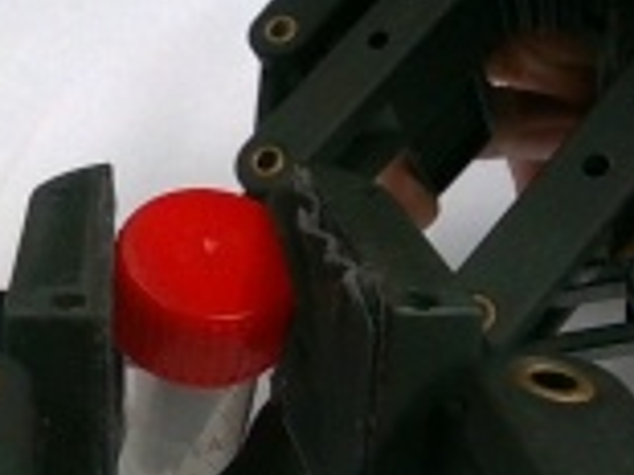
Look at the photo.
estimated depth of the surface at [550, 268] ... 11.5 centimetres
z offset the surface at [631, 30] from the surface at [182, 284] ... 4.9 centimetres
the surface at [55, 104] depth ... 35.1 centimetres
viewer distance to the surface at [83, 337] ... 7.4 centimetres
